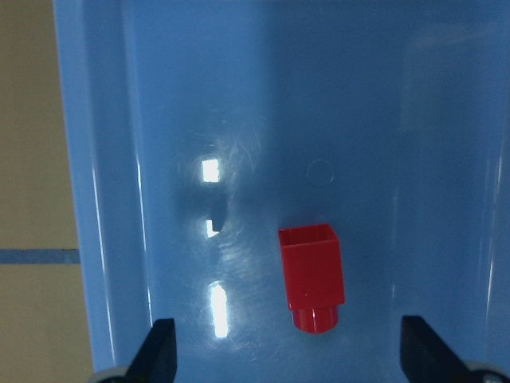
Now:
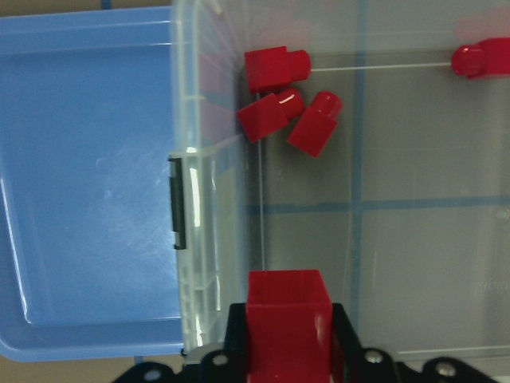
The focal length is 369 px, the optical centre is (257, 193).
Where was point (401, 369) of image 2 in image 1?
on the gripper
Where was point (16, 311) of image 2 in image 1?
out of view
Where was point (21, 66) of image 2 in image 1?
out of view
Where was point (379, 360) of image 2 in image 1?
on the gripper
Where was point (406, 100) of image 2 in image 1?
out of view
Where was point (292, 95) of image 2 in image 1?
out of view
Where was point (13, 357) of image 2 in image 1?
out of view
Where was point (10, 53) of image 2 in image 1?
out of view
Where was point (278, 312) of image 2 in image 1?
moved
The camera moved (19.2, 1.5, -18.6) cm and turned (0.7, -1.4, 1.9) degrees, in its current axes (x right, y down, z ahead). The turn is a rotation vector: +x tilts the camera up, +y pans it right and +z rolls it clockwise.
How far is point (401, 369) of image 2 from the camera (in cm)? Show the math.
In image 1: it moves with the camera, so can't triangulate
Depth by eye ≈ 11.1 cm
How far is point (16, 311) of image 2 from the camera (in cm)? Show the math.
In image 1: out of view, so can't triangulate
Depth by eye ≈ 39.6 cm
